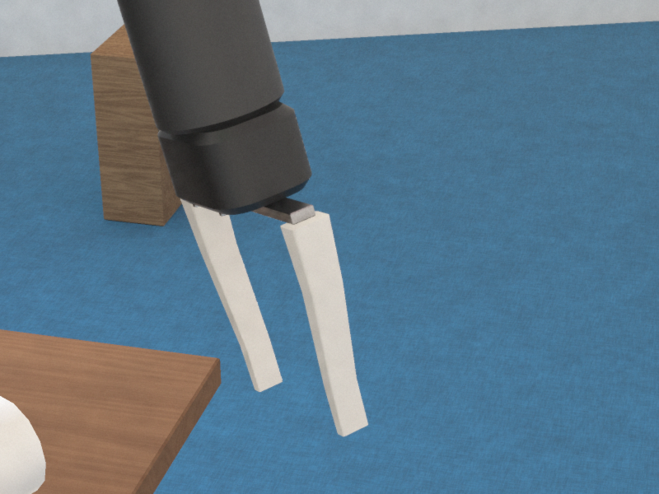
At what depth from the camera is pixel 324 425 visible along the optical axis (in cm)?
268.8

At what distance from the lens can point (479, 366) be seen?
2.844 m

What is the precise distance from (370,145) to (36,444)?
253.9cm

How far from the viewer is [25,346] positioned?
1.537m

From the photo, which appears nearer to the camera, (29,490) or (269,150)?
(269,150)

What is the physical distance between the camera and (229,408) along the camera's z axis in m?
2.735

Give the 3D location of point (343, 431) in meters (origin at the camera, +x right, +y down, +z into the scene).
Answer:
(0.007, 0.095, 0.853)

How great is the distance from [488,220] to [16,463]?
224.1 cm

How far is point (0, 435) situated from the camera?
1181 millimetres

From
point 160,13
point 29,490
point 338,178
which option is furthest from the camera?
point 338,178

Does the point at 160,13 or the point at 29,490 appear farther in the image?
the point at 29,490

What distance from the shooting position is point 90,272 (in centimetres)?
316.6

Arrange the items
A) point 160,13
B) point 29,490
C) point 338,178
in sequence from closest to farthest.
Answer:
point 160,13, point 29,490, point 338,178

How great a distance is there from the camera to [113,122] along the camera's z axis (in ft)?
10.682

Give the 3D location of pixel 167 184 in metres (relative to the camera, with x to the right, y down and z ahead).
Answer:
(-0.325, -0.127, 3.327)

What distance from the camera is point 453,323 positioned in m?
2.979

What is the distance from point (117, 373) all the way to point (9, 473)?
0.317 meters

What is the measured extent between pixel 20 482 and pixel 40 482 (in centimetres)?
2.3

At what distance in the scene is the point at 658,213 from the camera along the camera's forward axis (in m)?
3.367

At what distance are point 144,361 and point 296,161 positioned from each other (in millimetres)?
710

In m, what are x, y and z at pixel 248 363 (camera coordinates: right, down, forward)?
(-0.046, 0.066, 0.940)

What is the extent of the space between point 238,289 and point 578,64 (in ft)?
10.801
